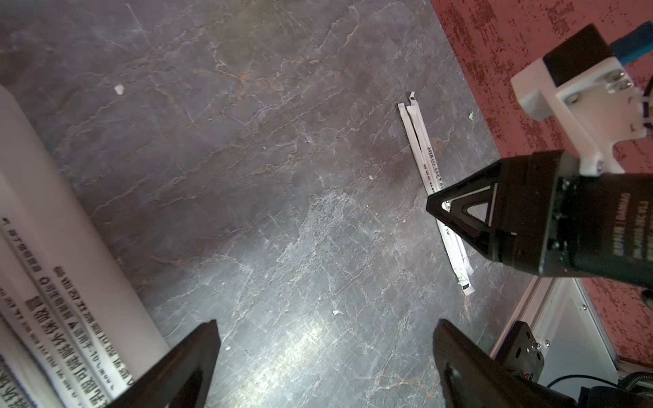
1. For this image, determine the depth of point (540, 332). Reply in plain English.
Point (540, 332) lies at roughly 347 mm from the camera.
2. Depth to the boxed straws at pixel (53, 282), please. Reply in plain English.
In camera coordinates, the boxed straws at pixel (53, 282) has a depth of 134 mm.
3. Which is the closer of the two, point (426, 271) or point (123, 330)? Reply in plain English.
Looking at point (426, 271) and point (123, 330), what sits nearer the lens is point (123, 330).
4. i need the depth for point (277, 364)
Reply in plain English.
Point (277, 364) appears at a camera distance of 189 mm.
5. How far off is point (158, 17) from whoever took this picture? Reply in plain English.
The camera sees point (158, 17) at a depth of 193 mm.
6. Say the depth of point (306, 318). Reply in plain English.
In this image, the depth of point (306, 318) is roughly 205 mm.
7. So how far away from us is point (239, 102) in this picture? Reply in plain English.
From the viewpoint of this photo, point (239, 102) is 212 mm away.
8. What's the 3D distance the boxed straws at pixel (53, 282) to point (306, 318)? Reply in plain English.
The straight-line distance between the boxed straws at pixel (53, 282) and point (306, 318) is 169 mm.
